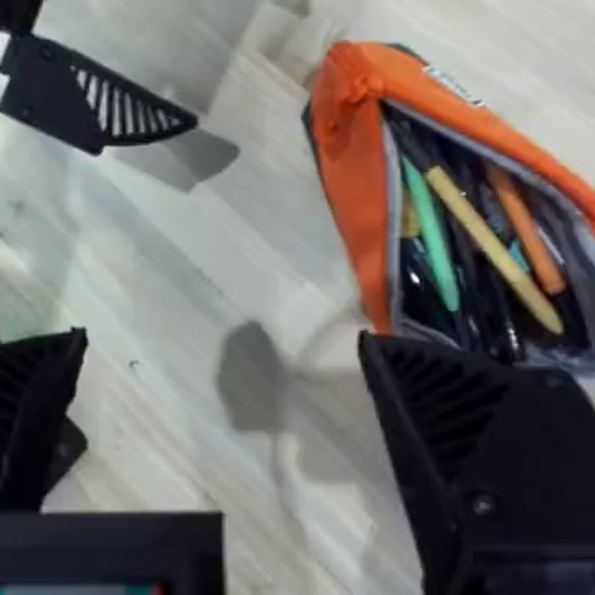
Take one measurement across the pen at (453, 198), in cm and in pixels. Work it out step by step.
Real span ≈ 14.3 cm
Opposite edges: (395, 126), (561, 332)
Span in the image = √((561 - 395)² + (332 - 126)²) = 265 px
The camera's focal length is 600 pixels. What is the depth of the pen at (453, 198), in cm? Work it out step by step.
Depth = focal length · real span / span in the image = 600 · 14.3 / 265 = 32.4 cm
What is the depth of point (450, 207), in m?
0.33
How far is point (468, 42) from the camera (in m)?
0.37
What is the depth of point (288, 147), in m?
0.41
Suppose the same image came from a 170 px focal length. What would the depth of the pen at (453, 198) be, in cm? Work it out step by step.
Depth = focal length · real span / span in the image = 170 · 14.3 / 265 = 9.2 cm
